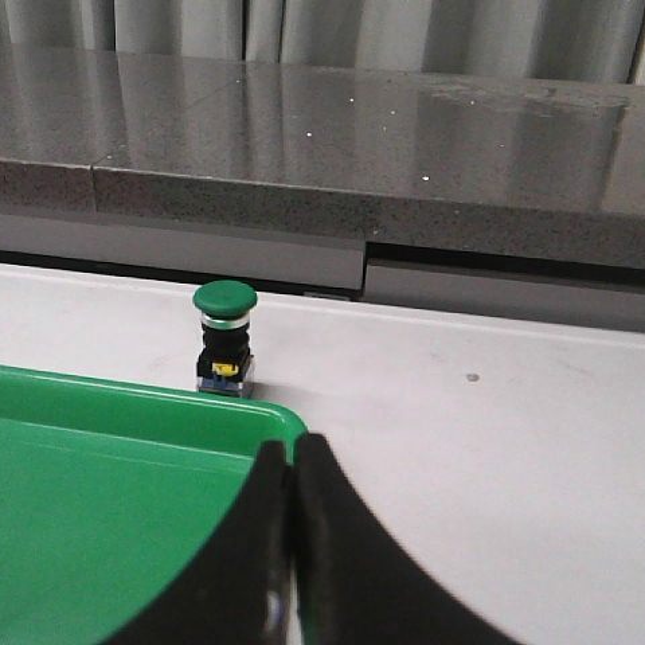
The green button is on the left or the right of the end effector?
Left!
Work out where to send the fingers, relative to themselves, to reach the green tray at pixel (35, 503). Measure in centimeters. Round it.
Go 13cm left, 14cm down and 19cm forward.
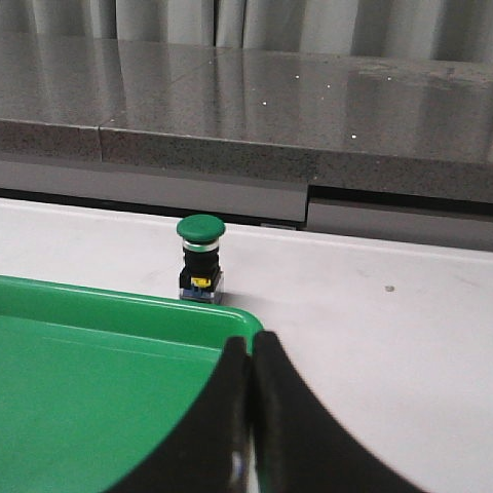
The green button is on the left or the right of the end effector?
Left!
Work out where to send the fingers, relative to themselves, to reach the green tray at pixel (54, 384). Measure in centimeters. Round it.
Go 13cm left, 14cm down and 19cm forward.
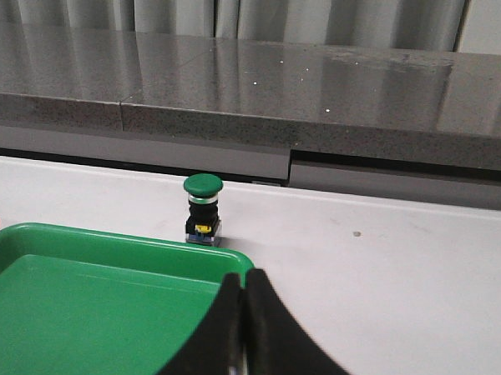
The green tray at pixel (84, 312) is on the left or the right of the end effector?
Left!
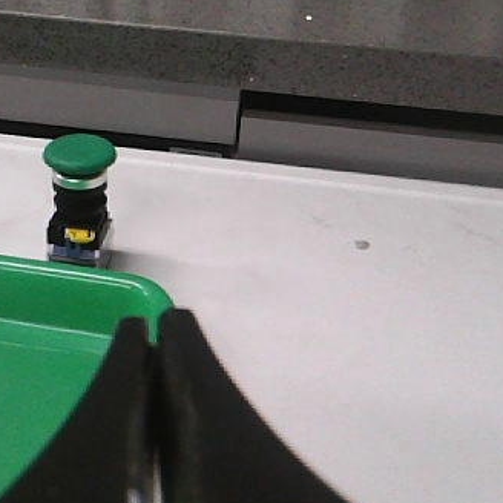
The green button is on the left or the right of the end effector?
Left!
